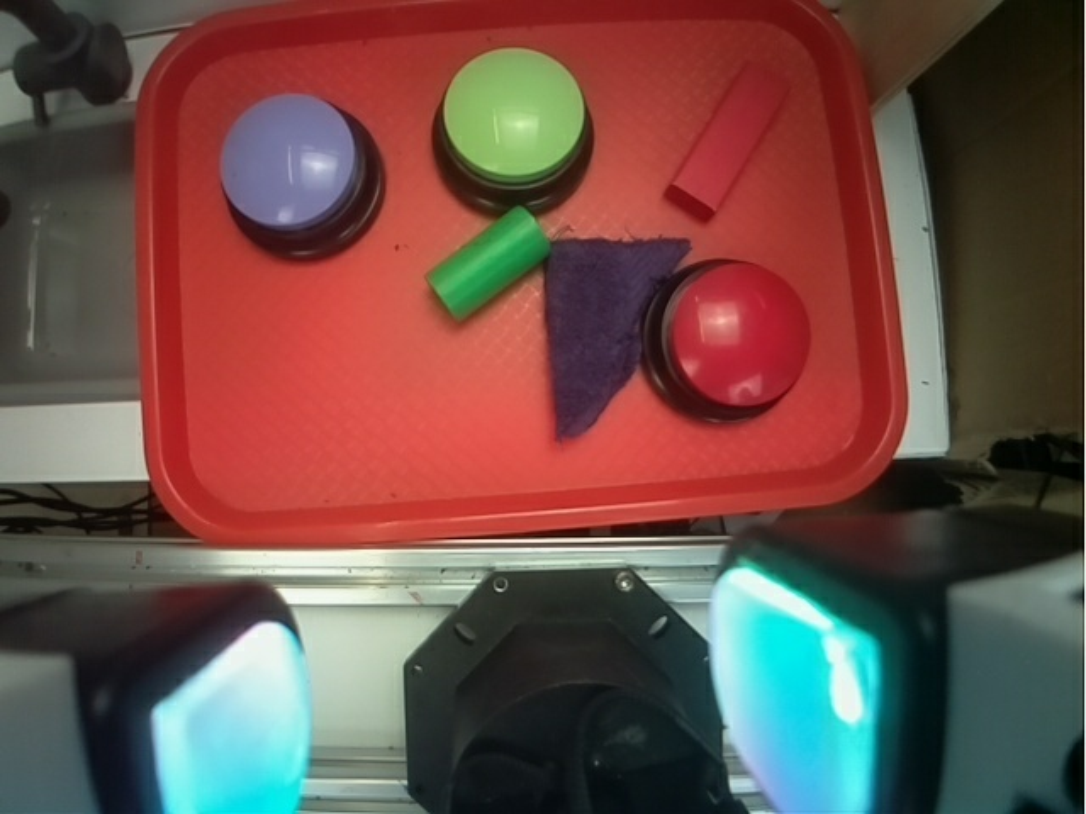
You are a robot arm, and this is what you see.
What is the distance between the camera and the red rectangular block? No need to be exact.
0.30m
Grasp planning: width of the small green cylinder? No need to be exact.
0.03m
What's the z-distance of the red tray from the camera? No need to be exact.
0.30m
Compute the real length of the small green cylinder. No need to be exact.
0.06m
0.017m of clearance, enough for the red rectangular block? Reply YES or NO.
NO
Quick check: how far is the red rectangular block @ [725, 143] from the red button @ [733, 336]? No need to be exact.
0.11m
